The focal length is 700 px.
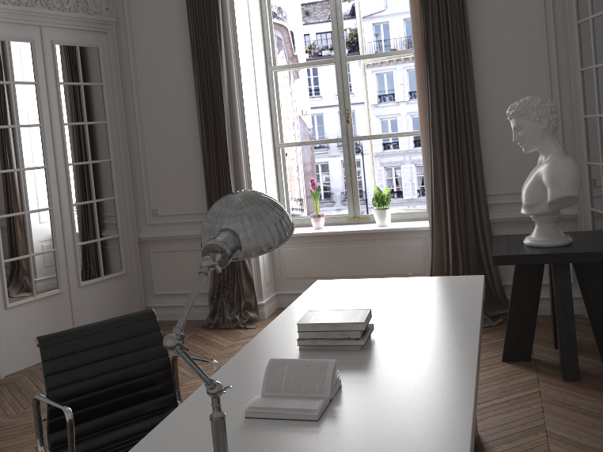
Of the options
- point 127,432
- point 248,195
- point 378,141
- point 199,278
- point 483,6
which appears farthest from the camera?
point 378,141

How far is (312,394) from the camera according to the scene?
2.18 metres

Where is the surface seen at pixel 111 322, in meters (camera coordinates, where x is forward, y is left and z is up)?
(2.72, 0.73, -0.37)

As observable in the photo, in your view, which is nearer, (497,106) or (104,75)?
(497,106)

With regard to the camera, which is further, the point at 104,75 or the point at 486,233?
the point at 104,75

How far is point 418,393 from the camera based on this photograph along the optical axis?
2.17 meters

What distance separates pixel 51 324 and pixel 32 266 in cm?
51

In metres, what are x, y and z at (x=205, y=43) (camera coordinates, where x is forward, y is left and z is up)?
(5.87, 0.82, 1.56)

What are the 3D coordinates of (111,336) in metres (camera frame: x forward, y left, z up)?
(2.70, 0.73, -0.42)

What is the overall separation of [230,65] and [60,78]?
1.40m

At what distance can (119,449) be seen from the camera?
2.50 meters

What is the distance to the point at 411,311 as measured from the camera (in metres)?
3.11

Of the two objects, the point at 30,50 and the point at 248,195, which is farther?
the point at 30,50

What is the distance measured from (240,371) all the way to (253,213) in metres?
1.12

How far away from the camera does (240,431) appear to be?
6.60 ft

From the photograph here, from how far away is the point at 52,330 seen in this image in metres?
5.55

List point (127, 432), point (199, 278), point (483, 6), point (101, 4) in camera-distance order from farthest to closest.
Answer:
point (101, 4) → point (483, 6) → point (127, 432) → point (199, 278)

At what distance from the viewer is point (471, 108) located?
17.6ft

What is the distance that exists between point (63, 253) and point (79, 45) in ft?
5.72

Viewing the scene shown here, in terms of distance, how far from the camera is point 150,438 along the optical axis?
6.60ft

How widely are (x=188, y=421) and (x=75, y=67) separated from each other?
4.37m

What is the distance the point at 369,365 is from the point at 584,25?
11.4ft

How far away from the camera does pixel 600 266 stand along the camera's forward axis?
434cm
